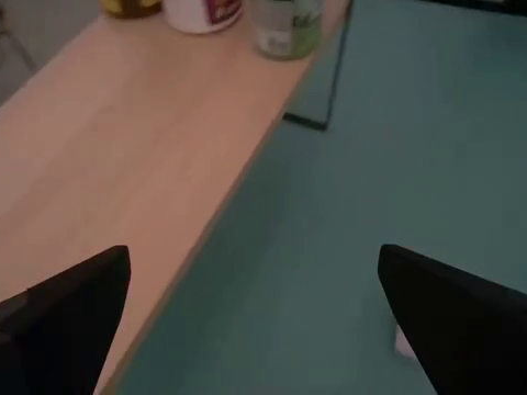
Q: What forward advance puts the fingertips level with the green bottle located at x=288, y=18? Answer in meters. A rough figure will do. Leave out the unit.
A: 0.15
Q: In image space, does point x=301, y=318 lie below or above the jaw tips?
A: below
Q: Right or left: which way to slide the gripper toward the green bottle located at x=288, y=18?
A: right
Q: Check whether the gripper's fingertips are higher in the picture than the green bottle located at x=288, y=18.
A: no
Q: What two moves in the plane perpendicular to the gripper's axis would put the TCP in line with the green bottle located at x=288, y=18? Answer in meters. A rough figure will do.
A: 0.03 right, 0.09 up
